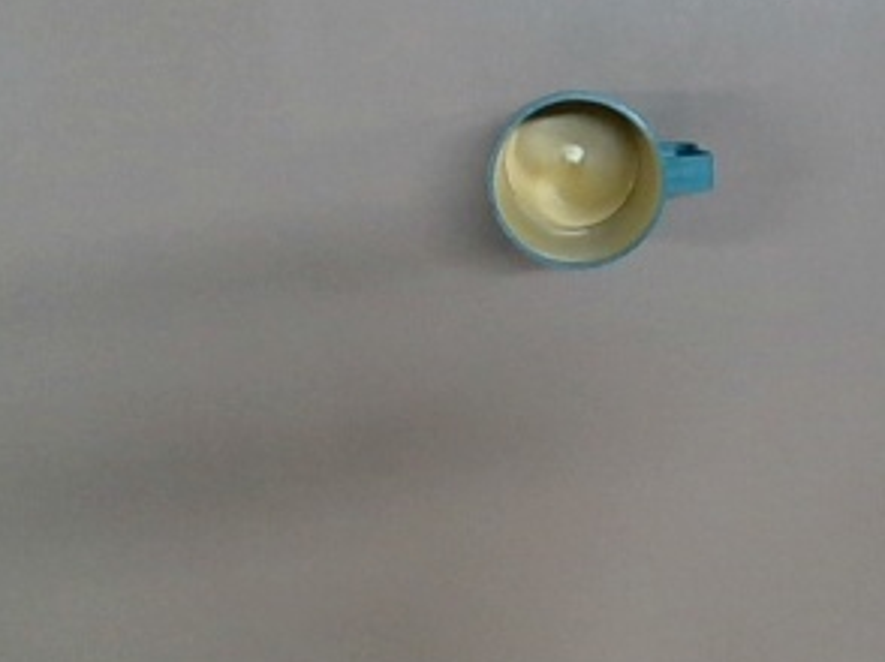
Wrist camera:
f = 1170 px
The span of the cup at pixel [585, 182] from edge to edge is 9 cm.
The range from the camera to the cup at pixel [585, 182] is 62 cm.
